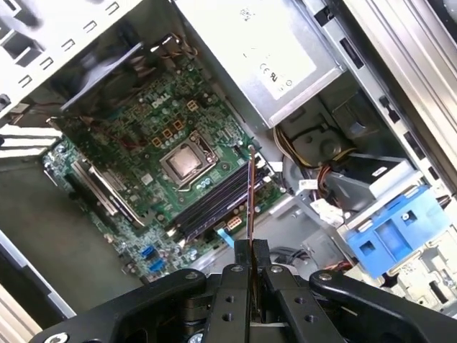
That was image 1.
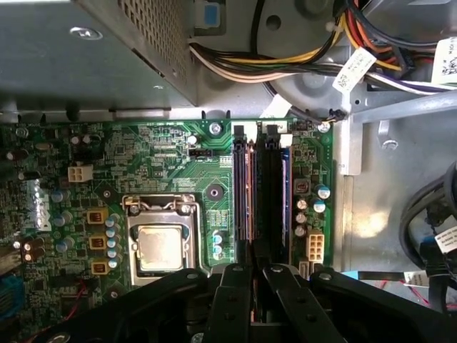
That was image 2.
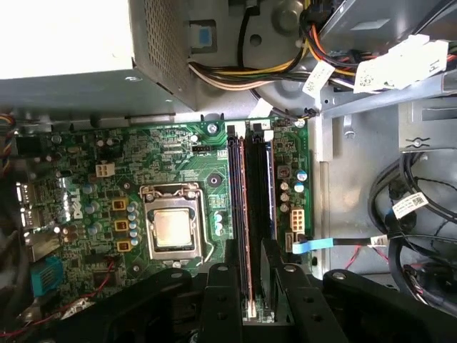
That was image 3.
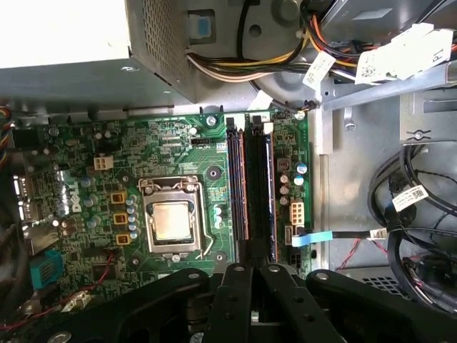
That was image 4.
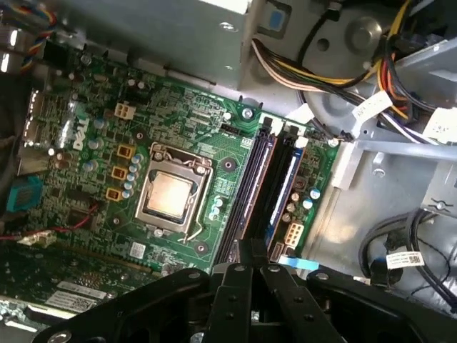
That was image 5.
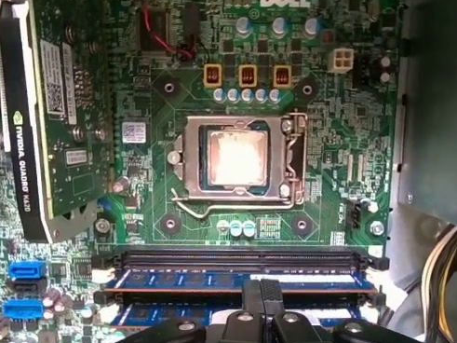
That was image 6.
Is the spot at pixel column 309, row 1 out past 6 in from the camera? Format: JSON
{"result": true}
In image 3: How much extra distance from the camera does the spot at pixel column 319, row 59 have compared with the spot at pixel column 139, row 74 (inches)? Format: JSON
{"result_in": 3.8}
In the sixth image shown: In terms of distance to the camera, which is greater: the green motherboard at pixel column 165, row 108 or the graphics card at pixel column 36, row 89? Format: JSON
{"result": "green motherboard"}
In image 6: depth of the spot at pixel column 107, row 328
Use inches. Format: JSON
{"result_in": 8.5}
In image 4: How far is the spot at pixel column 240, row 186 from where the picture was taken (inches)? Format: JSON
{"result_in": 9.1}
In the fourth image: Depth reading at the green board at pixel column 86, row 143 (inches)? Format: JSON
{"result_in": 9.3}
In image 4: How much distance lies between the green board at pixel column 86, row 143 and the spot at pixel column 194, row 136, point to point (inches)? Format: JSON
{"result_in": 3.6}
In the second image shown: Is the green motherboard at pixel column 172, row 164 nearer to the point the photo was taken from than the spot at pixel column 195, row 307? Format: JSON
{"result": false}
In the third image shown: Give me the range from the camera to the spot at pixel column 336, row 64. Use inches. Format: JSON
{"result_in": 7.8}
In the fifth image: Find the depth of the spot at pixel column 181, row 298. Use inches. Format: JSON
{"result_in": 4.0}
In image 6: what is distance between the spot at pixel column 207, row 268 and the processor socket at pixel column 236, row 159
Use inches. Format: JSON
{"result_in": 2.5}
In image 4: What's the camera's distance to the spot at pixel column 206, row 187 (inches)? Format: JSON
{"result_in": 9.5}
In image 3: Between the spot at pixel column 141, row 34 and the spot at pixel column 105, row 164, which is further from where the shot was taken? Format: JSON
{"result": "spot at pixel column 105, row 164"}
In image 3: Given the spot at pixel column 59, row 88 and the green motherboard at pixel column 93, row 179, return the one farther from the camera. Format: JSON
{"result": "green motherboard at pixel column 93, row 179"}
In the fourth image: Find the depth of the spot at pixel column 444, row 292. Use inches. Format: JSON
{"result_in": 8.3}
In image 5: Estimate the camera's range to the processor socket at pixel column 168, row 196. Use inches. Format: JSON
{"result_in": 9.0}
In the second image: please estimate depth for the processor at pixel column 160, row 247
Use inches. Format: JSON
{"result_in": 7.7}
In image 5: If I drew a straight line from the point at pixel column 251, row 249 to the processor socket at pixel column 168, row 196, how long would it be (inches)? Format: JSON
{"result_in": 4.2}
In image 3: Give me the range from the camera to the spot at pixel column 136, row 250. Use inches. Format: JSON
{"result_in": 9.8}
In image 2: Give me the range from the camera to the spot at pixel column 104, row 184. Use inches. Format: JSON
{"result_in": 7.7}
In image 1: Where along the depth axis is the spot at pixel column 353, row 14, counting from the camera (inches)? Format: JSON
{"result_in": 8.4}
